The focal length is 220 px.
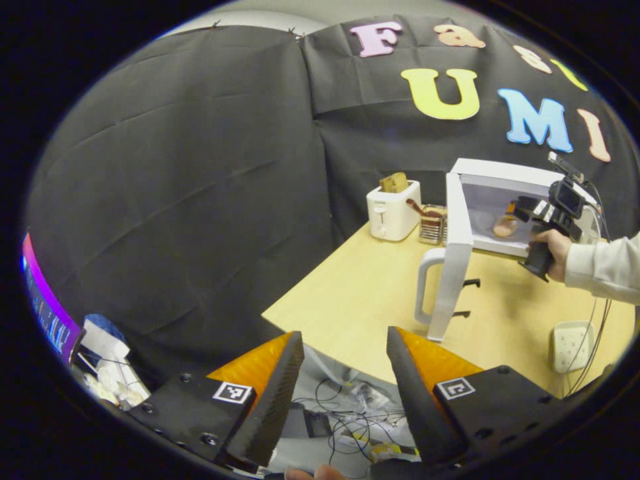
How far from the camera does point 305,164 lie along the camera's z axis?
970 millimetres

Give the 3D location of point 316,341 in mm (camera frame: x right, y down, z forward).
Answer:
(-13, 258, 431)

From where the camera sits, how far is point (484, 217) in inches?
22.63

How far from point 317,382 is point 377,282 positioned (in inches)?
36.21

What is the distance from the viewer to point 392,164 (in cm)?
93.8

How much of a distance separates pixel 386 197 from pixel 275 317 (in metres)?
0.529

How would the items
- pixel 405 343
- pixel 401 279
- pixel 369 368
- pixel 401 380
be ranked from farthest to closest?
pixel 401 279 > pixel 369 368 > pixel 405 343 > pixel 401 380

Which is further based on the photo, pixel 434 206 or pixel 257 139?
pixel 257 139

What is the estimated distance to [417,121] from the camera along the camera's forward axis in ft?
2.457

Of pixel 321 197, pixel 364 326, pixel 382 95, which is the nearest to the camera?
pixel 364 326

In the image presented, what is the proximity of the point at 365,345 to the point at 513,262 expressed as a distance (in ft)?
1.703

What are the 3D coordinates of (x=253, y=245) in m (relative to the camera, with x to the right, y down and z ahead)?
(-0.278, 0.023, 0.849)

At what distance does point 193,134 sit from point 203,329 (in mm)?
833

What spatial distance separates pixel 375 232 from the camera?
72.8 centimetres

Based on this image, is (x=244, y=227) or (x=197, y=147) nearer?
(x=197, y=147)

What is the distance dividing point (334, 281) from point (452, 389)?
55.4 centimetres

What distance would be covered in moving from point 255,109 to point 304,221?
2.136ft

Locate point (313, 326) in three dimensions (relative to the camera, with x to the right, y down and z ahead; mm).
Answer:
(-21, 234, 471)

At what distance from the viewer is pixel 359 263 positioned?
64.6 cm

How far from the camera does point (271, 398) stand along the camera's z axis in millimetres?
66

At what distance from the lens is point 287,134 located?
2.781 ft

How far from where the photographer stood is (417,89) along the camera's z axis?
0.638 meters

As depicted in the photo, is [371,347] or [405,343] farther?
[371,347]
